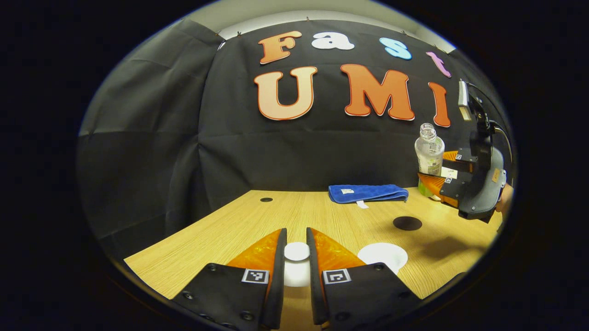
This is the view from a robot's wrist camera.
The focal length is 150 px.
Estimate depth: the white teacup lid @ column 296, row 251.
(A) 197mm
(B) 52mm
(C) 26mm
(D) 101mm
(D)
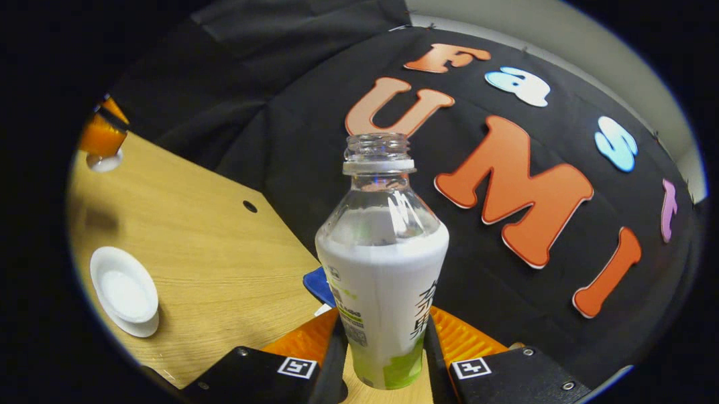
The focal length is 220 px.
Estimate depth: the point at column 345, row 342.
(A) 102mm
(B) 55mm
(A)
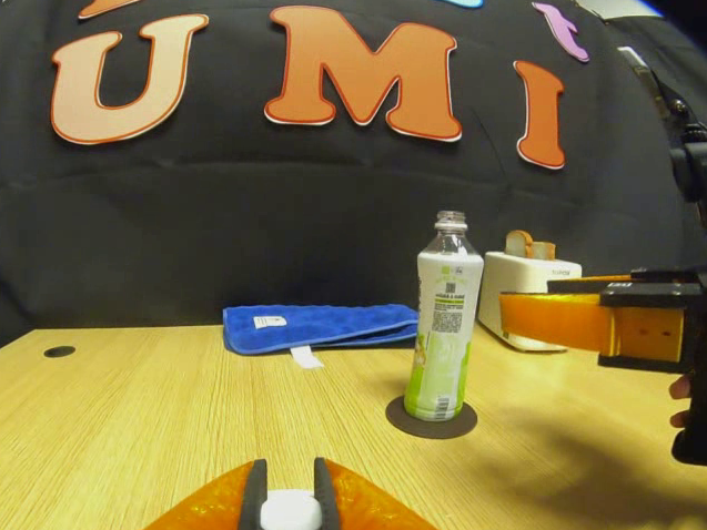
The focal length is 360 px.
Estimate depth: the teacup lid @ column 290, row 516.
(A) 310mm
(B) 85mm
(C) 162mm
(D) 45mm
(B)
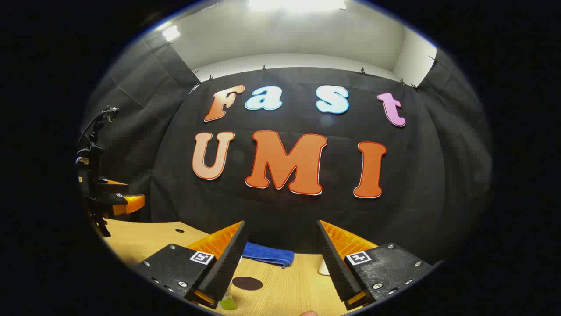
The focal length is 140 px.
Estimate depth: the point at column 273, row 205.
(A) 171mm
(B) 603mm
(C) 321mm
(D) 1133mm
(B)
